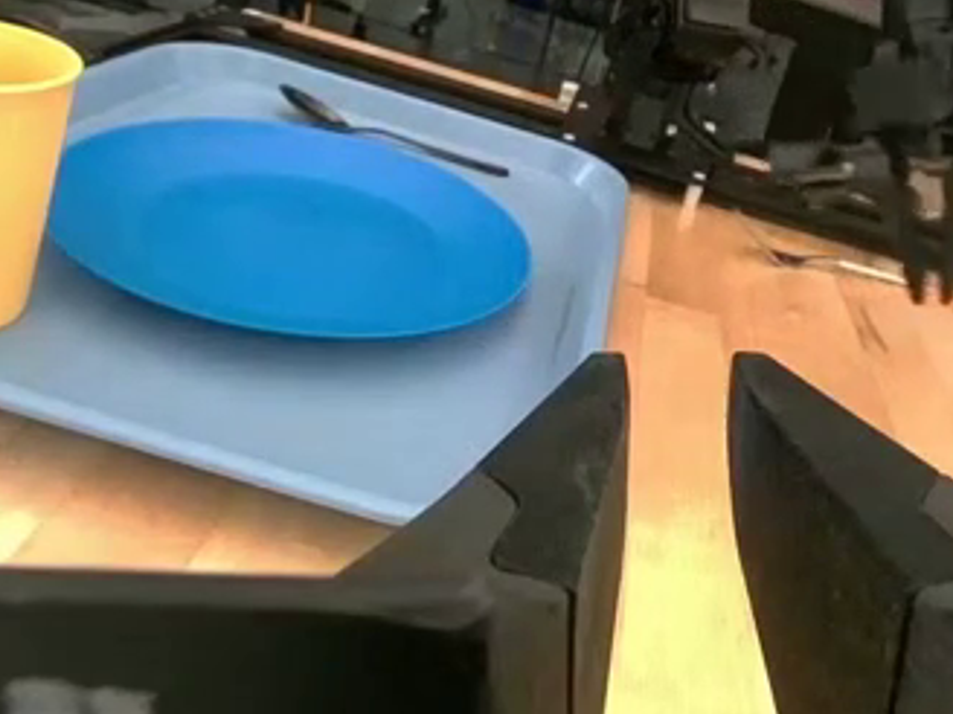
**Question:** What horizontal-and-vertical displacement aligns the gripper with the tray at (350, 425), in cm? Return JSON. Use signs: + is left and down.
**Answer:** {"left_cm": 10.9, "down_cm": 15.3}

**Question:** How far is it, along the gripper's heading, from the fingertips to the tray, in cm? Return JSON.
**Answer:** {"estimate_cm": 24.1}

